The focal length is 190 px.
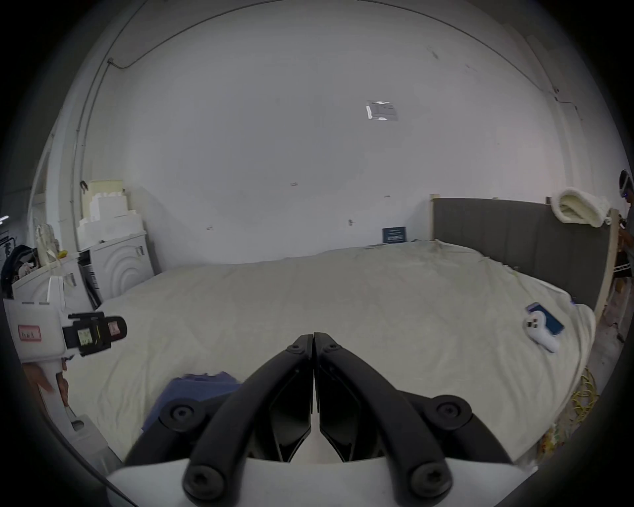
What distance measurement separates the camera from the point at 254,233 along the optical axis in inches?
47.70

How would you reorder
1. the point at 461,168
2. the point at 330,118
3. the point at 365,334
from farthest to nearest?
the point at 461,168, the point at 330,118, the point at 365,334

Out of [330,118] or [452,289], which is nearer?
[452,289]

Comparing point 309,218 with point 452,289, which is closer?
point 452,289

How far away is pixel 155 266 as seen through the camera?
1.237 meters

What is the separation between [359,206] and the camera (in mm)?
1188

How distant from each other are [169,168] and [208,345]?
1405mm

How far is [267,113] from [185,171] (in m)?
0.734

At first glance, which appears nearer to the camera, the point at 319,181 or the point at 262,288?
the point at 262,288

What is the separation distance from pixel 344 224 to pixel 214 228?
0.903 meters

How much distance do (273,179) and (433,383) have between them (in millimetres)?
1240

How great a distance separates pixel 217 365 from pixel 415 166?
58.72 inches

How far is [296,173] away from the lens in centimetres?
112.6

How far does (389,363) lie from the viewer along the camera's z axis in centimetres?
32.0

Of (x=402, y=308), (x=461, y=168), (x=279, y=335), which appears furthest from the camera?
(x=461, y=168)

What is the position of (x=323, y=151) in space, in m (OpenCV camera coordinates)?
(0.037, -0.658, 1.094)

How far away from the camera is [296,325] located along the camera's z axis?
48.1 centimetres

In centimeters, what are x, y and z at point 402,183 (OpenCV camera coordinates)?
(58.8, -48.4, 115.2)

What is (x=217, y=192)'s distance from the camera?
1.134 metres

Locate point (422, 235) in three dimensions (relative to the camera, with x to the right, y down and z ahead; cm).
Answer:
(77.4, -13.3, 124.2)

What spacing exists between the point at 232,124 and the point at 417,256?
1.427m

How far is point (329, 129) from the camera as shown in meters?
1.056

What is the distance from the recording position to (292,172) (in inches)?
44.25
